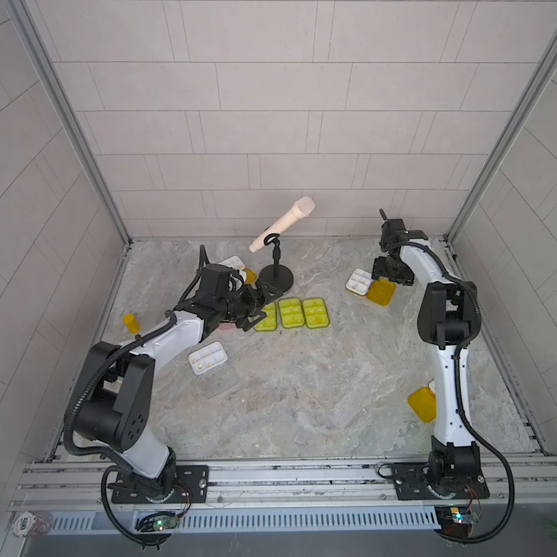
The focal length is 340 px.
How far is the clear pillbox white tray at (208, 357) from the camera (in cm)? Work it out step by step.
Edges: (188, 365), (227, 349)
Real size ≈ 10.8 cm
Size in the image = √((227 - 188)² + (365 - 349)²) = 42 px
Depth = focal length · real size / size in the image = 340 · 10.8 / 42 = 87.4 cm
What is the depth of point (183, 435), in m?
0.81
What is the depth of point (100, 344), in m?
0.48
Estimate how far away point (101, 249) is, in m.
1.11
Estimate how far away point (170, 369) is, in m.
0.91
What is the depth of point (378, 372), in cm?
91.2
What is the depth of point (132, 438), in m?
0.47
